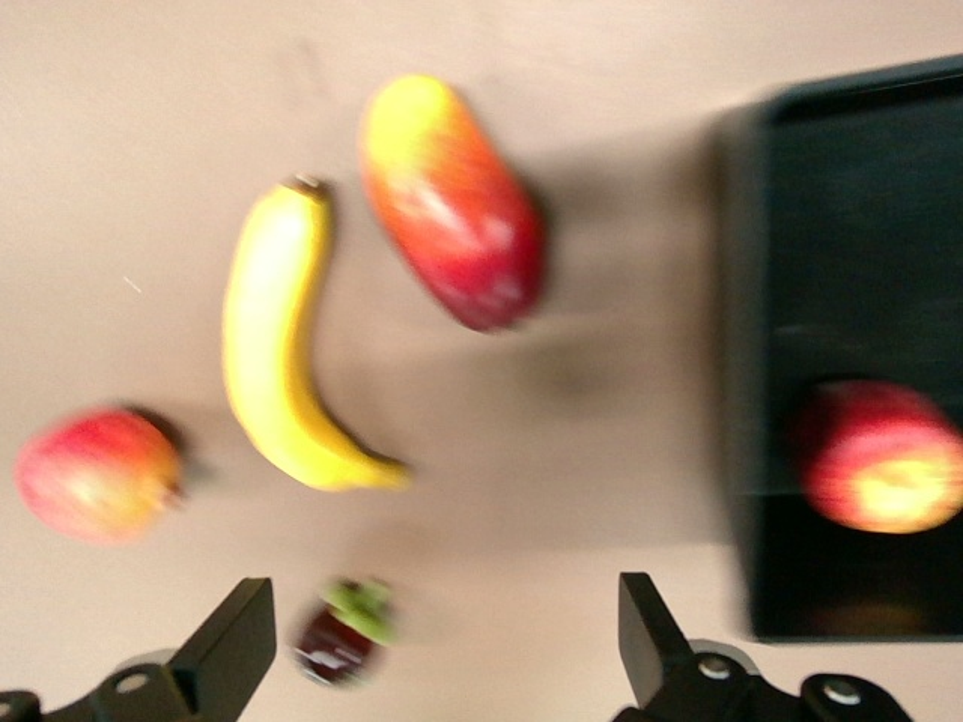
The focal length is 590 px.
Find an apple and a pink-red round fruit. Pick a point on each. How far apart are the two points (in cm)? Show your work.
Apple: pixel (880, 456), depth ≈ 26.9 cm
Pink-red round fruit: pixel (94, 474), depth ≈ 33.3 cm
Gap across the image ≈ 41.0 cm
Depth gap = 33.3 - 26.9 = 6.4 cm
Total distance = √(gap across the image² + depth gap²) = √(41.0² + 6.4²) = 41.5 cm
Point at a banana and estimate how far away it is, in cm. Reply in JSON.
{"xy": [279, 361], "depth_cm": 32.1}
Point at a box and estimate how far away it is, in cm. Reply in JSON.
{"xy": [843, 196], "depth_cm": 27.8}
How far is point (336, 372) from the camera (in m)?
0.354
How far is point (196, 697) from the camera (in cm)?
11.1
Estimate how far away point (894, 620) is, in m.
0.267
